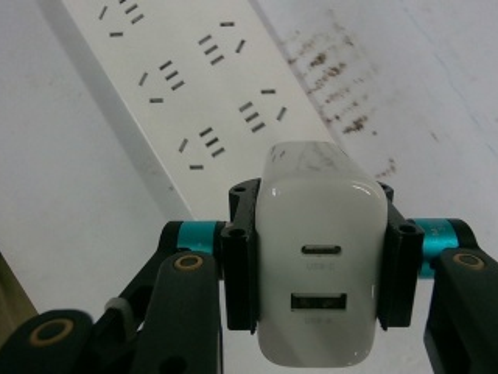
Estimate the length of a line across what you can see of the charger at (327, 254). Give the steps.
Actual size ≈ 2.9 cm
Edges: (259, 254), (380, 254)
Size in the image = 380 − 259 = 121 px
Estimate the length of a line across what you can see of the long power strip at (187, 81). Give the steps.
Actual size ≈ 8.5 cm
Edges: (132, 115), (267, 32)
Size in the image = √((267 − 132)² + (115 − 32)²) = 158 px
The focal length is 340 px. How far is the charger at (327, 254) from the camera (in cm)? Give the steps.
Depth = focal length × actual size ÷ size in the image = 340 × 2.9 ÷ 121 = 8.1 cm
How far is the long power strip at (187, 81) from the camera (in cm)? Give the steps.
Depth = focal length × actual size ÷ size in the image = 340 × 8.5 ÷ 158 = 18.3 cm
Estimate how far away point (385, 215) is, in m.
0.079
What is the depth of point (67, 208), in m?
0.216
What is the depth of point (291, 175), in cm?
7.7
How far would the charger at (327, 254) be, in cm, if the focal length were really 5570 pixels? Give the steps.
Depth = focal length × actual size ÷ size in the image = 5570 × 2.9 ÷ 121 = 133.5 cm
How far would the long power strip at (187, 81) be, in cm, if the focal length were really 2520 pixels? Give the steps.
Depth = focal length × actual size ÷ size in the image = 2520 × 8.5 ÷ 158 = 135.6 cm
